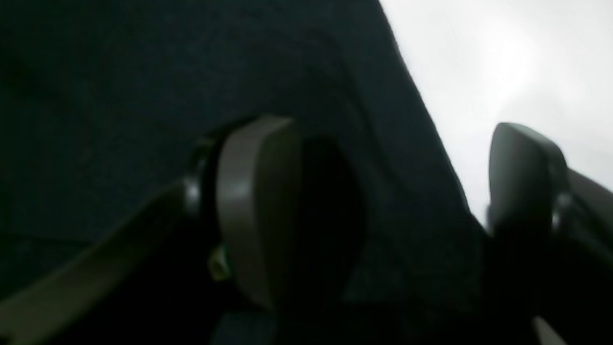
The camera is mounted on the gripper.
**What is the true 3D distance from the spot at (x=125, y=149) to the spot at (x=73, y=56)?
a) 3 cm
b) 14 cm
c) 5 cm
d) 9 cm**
a

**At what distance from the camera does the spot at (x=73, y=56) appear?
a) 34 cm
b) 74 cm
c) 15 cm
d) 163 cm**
c

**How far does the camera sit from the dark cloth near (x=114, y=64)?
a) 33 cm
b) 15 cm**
b

